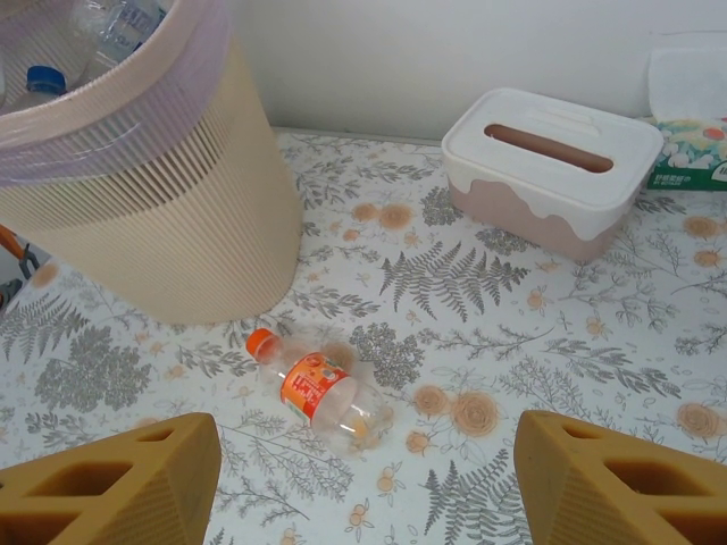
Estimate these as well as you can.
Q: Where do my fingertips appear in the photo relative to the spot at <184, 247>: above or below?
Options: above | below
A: below
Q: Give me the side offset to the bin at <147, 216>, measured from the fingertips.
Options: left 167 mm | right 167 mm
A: left 167 mm
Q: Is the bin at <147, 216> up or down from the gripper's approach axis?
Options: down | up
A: down
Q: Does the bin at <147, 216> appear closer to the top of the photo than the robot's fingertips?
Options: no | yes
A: yes
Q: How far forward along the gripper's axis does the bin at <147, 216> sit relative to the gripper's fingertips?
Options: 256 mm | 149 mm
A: 256 mm
